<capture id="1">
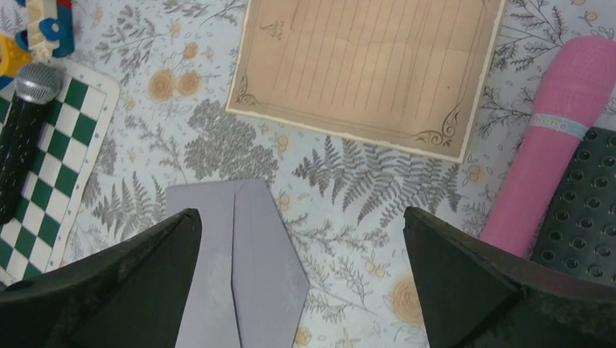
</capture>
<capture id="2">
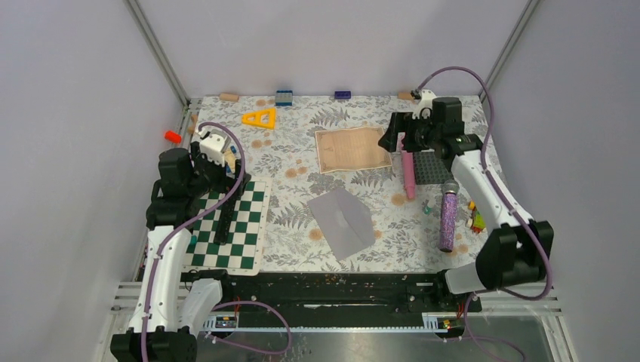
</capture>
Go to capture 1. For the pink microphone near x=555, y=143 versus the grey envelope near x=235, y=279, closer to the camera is the pink microphone.
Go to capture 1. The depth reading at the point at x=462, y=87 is 0.325 m.
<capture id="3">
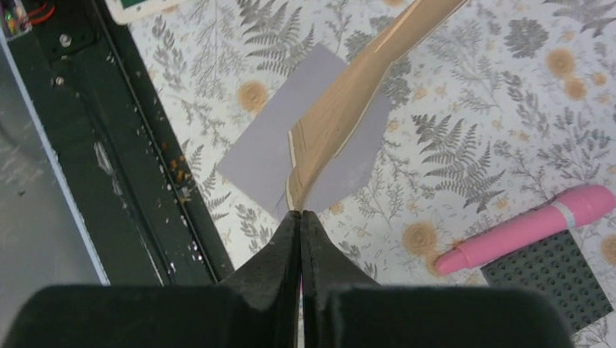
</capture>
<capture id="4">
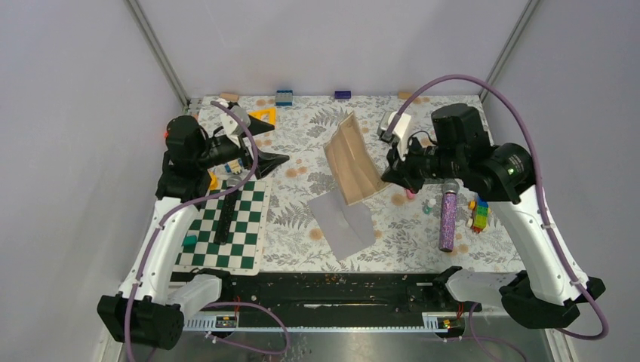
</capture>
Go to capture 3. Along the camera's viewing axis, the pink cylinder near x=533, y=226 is 0.474 m out.
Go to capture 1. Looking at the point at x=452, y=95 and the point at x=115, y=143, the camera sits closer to the point at x=452, y=95.
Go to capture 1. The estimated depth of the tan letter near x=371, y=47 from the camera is 0.360 m.
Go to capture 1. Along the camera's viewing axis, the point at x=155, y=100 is 0.453 m out.
